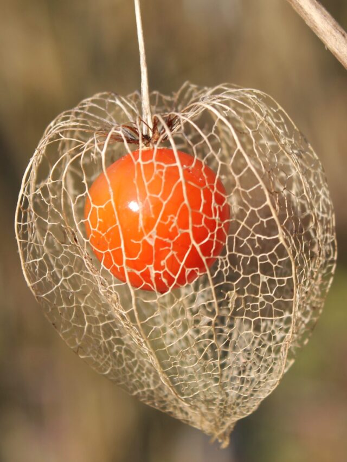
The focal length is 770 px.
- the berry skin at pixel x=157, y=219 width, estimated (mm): 16
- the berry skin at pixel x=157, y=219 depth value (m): 0.084
